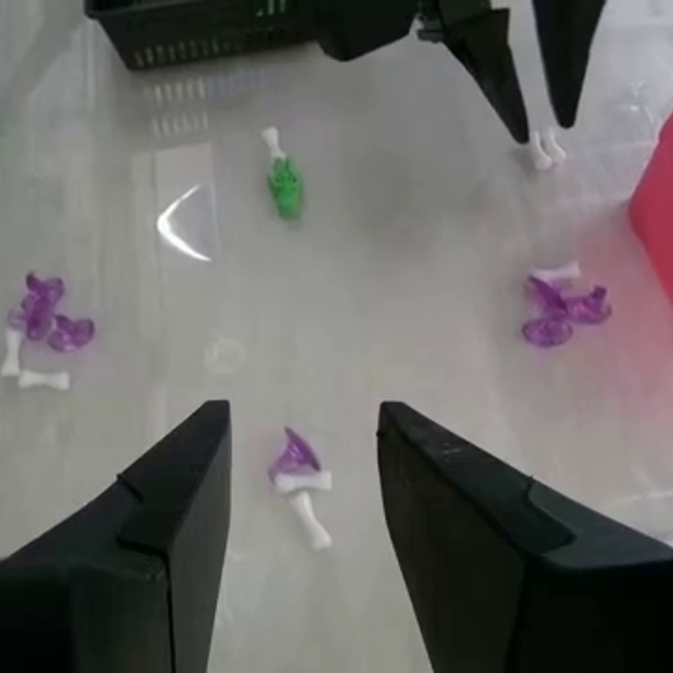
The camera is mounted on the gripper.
Laterally, the black basket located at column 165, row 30 lies away from the gripper tips by 6.8 centimeters to the left.
Measured from the fingertips, the white bone located at column 303, row 505 is 16.5 centimeters away.
The fingertips would draw even with the black basket after a forward move of 30.2 centimeters.
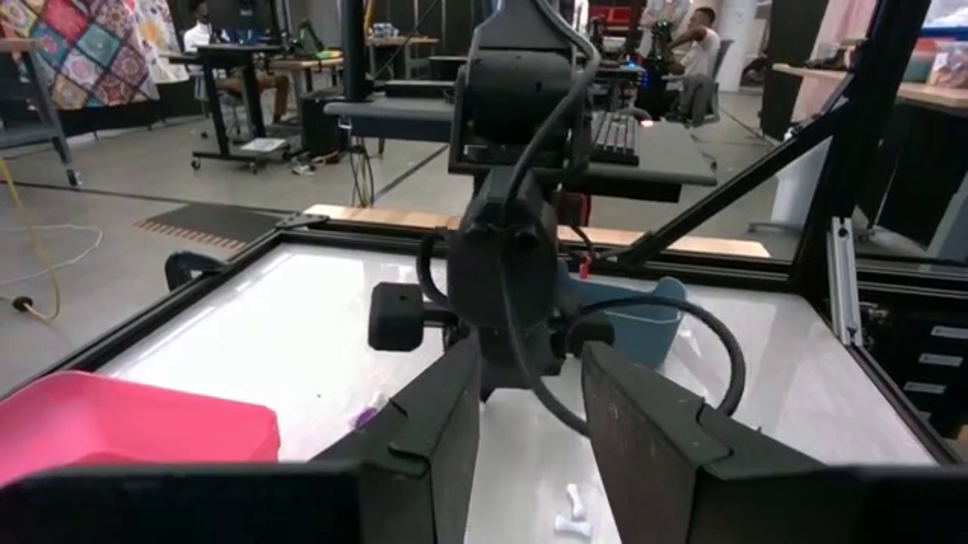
Laterally, the pink bin located at column 82, row 417 lies away from the gripper tips by 30.4 centimeters to the left.
Measured from the fingertips, the blue bin located at column 646, row 324 is 35.8 centimeters away.
The fingertips would draw even with the pink bin located at column 82, row 417 after a forward move of 19.6 centimeters.
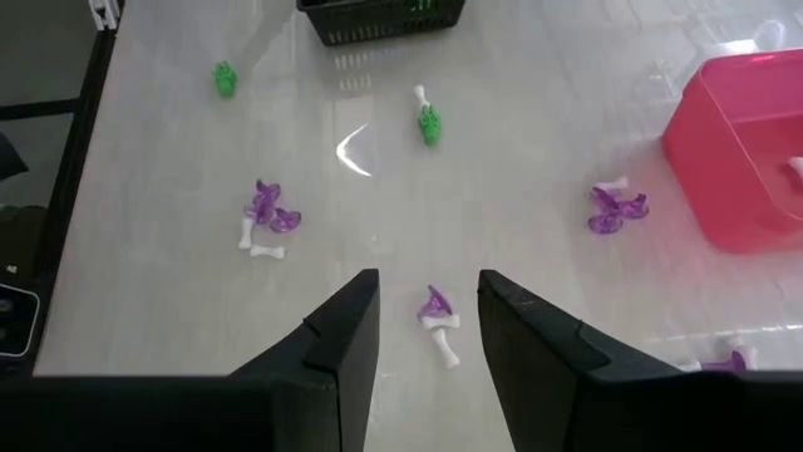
Laterally, the white bone located at column 439, row 334 lies away from the gripper tips by 1.5 centimeters to the right.
Measured from the fingertips, the black basket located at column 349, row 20 is 32.5 centimeters away.
The fingertips would draw even with the white bone located at column 439, row 334 after a forward move of 12.7 centimeters.
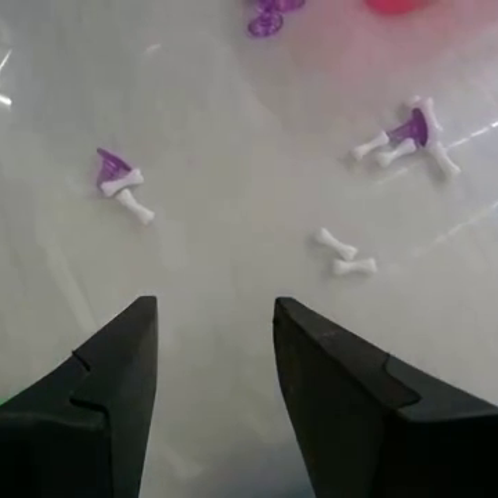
Laterally, the white bone located at column 325, row 237 lies away from the gripper tips by 7.1 centimeters to the right.
The fingertips would draw even with the white bone located at column 325, row 237 after a forward move of 14.8 centimeters.
